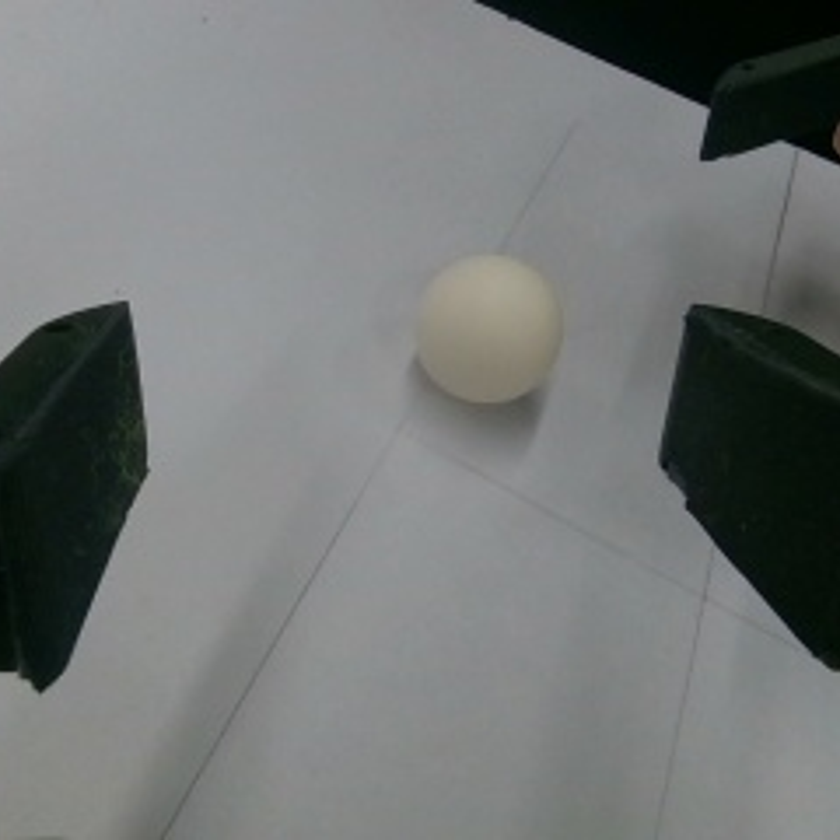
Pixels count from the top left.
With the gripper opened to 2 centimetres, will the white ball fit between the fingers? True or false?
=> False
